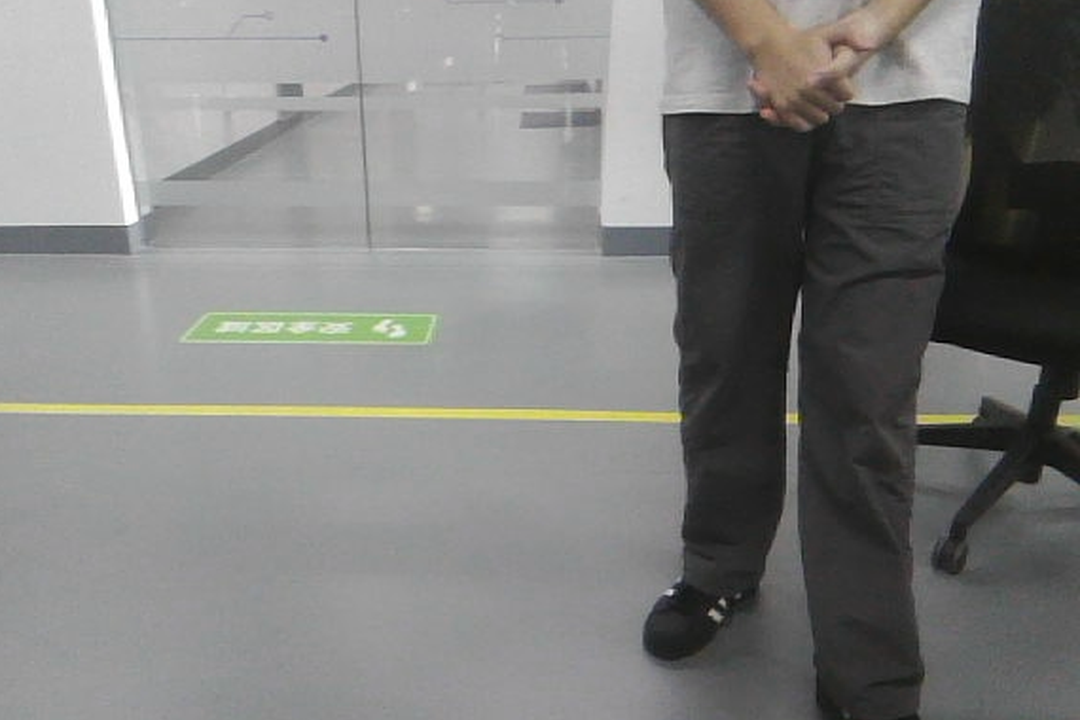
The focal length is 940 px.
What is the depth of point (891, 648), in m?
1.189
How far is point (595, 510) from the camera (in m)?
1.876
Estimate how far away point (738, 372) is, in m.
1.331
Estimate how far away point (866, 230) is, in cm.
113.0
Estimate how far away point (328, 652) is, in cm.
149.8
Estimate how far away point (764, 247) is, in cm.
125.3
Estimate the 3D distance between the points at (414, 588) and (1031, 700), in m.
0.973
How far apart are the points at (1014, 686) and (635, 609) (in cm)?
56.3
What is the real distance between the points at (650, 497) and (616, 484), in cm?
7.9
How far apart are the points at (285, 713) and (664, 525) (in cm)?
80.1
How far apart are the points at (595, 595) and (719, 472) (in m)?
0.334
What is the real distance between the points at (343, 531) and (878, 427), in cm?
103.2
